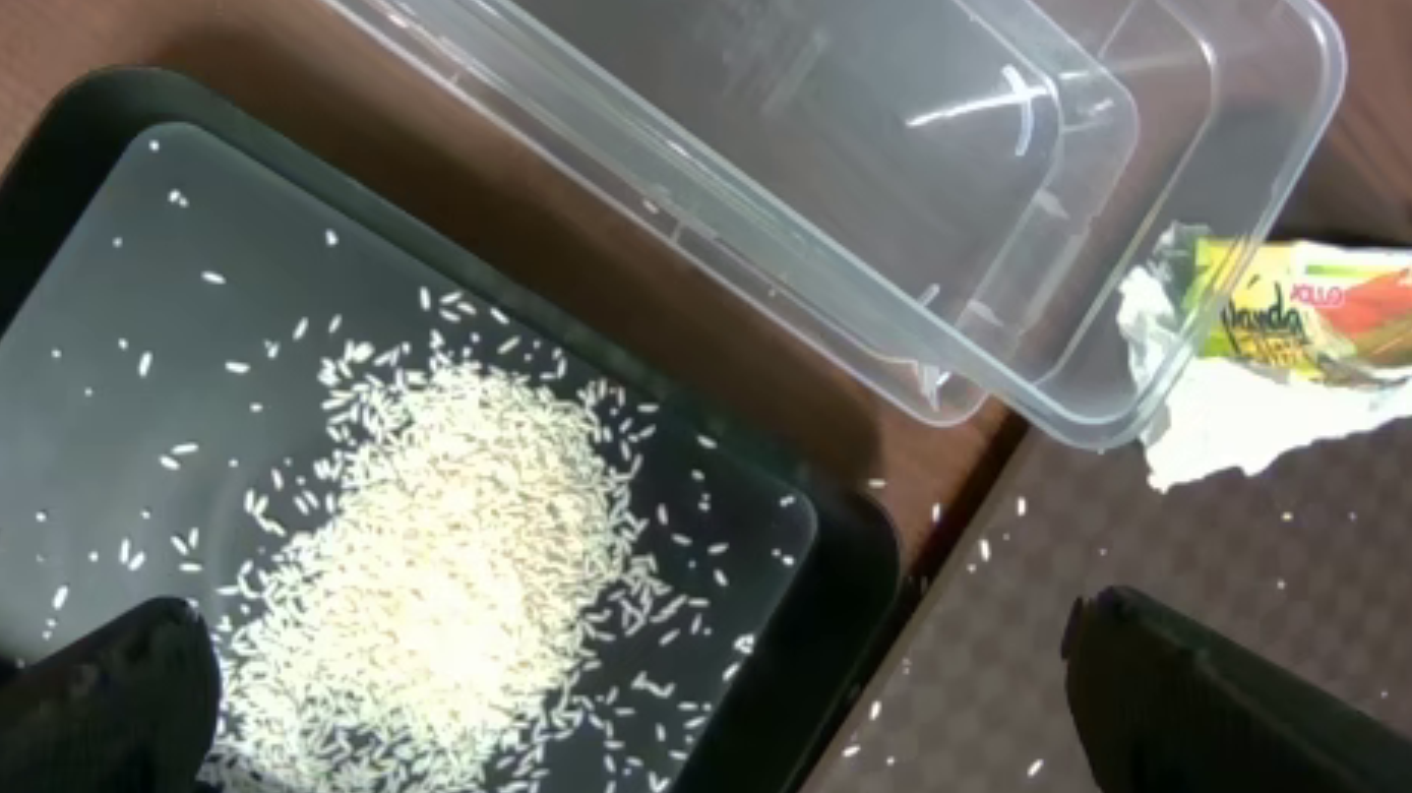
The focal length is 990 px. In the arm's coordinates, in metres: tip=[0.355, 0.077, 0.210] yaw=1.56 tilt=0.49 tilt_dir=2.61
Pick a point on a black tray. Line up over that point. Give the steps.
Black tray: at (160, 190)
Going straight down, the gripper lands at: (445, 383)
Error right in the picture ~ -0.080 m
Error up in the picture ~ 0.057 m
Picture right, in the arm's axes = (cos(yaw), sin(yaw)) = (cos(1.56), sin(1.56)) = (0.011, 1.000)
Picture up, in the arm's axes = (-sin(yaw), cos(yaw)) = (-1.000, 0.011)
Move = error right * picture right + error up * picture up = -0.080 * (0.011, 1.000) + 0.057 * (-1.000, 0.011) = (-0.058, -0.079) m
Goal = tip + move = (0.355, 0.077) + (-0.058, -0.079) = (0.297, -0.002) m
Distance to move = sqrt((-0.058)**2 + (-0.079)**2) = 0.098 m
Lined up before the move (within 0.02 m)? 0.098 >= 0.02, so no
